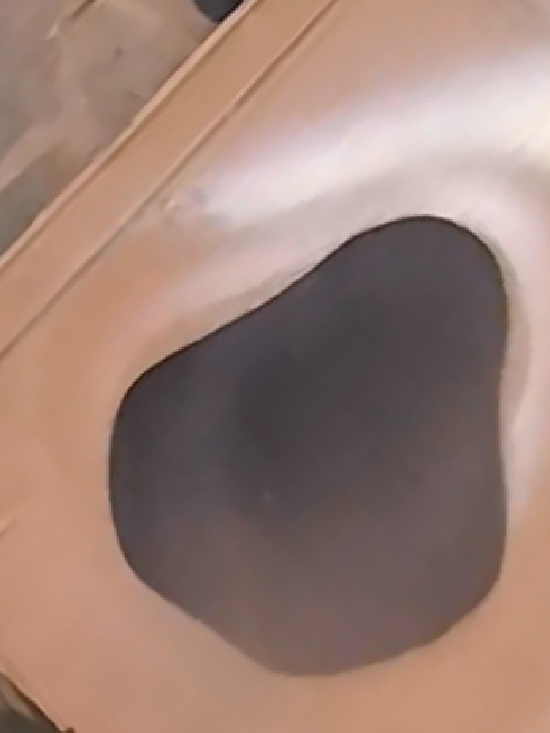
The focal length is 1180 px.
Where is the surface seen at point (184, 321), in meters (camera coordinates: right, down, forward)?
(-0.056, -0.028, 0.726)

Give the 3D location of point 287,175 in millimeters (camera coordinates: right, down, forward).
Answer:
(8, -122, 751)

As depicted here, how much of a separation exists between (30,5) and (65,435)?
29.5cm

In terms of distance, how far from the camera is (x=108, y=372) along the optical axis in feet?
2.345

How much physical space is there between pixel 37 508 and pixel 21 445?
0.130 ft

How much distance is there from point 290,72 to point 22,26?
18.2 centimetres

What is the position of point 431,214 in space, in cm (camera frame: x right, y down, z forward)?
(9.7, -9.5, 74.6)

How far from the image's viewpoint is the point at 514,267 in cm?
73.5

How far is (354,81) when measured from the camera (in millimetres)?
770

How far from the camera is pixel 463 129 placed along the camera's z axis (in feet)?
2.491

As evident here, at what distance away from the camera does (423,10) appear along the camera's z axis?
788mm

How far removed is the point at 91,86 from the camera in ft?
2.507

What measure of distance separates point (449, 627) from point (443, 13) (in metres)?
0.394

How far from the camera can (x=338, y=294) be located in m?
0.734

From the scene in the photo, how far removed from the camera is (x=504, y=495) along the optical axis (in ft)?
2.259

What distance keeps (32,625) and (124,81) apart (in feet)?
1.152

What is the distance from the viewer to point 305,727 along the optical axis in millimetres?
660
